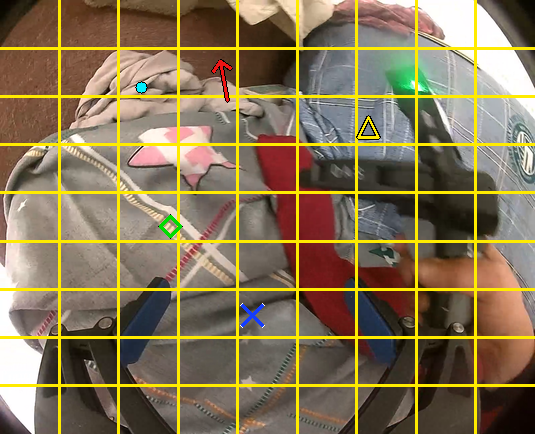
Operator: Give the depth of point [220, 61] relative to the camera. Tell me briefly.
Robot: Roughly 11.6 in.
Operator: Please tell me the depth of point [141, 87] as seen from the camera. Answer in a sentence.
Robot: The camera is 7.4 in from point [141, 87].
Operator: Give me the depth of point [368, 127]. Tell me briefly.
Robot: Roughly 11.5 in.
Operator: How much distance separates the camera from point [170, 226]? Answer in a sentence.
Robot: It's 5.5 in away.
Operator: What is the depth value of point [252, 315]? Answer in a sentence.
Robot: The camera is 5.7 in from point [252, 315].
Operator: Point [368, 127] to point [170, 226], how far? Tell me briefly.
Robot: ~13.2 in
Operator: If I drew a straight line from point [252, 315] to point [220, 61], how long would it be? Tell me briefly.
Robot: Around 15.7 in.
